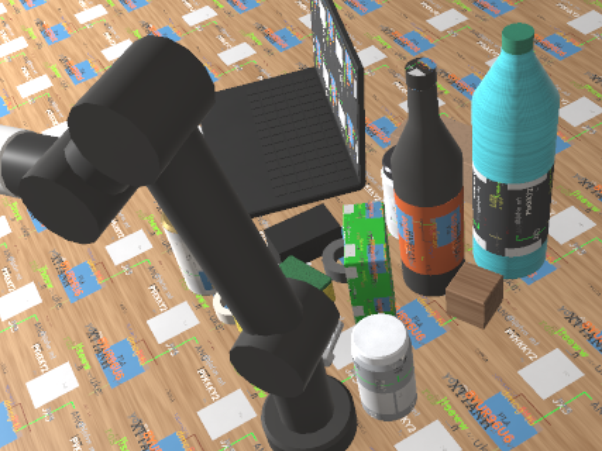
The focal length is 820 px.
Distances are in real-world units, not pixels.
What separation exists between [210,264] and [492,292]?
37.5 centimetres

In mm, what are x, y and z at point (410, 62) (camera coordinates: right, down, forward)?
(106, -157, 796)

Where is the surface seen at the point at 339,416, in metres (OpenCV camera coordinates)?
(0.040, 0.199, 0.837)

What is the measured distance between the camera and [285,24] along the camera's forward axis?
145.5cm

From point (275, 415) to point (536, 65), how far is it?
0.44 metres

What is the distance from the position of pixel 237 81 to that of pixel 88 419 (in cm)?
64.3

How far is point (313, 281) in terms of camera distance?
3.173ft

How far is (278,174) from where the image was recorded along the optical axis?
3.797ft

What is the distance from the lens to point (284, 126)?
48.50 inches

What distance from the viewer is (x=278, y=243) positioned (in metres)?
1.03

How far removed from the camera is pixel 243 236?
664 millimetres

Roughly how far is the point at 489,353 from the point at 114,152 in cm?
50.3

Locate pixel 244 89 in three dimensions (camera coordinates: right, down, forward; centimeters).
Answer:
(-9.0, -21.6, 131.7)

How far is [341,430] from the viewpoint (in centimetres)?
82.5

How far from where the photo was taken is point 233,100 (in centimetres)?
130.0

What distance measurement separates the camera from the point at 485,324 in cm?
92.5
